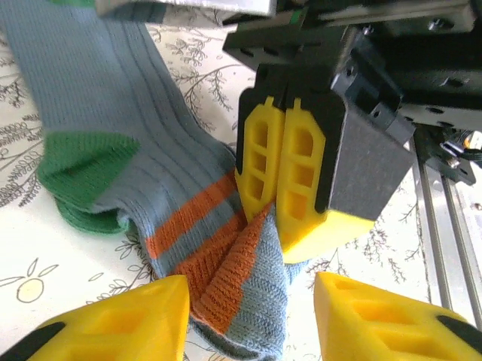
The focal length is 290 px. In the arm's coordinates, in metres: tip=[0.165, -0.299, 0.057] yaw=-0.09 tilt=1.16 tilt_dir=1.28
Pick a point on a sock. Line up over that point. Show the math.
Sock: at (129, 157)
Going straight down, the gripper lands at: (236, 297)
Offset right in the image ≈ -0.047 m
Offset up in the image ≈ 0.065 m
Image right, in the arm's axes = (cos(yaw), sin(yaw)) = (cos(-0.09), sin(-0.09)) = (0.996, -0.090)
Image up, in the arm's axes = (-sin(yaw), cos(yaw)) = (0.090, 0.996)
Move = offset right × image right + offset up × image up = -0.047 × (0.996, -0.090) + 0.065 × (0.090, 0.996) = (-0.041, 0.069) m
Goal = tip + move = (0.165, -0.299) + (-0.041, 0.069) = (0.124, -0.230) m
Distance to move = √((-0.041)² + 0.069²) = 0.080 m
Already lined up (within 0.02 m)? 0.080 ≥ 0.02, so no
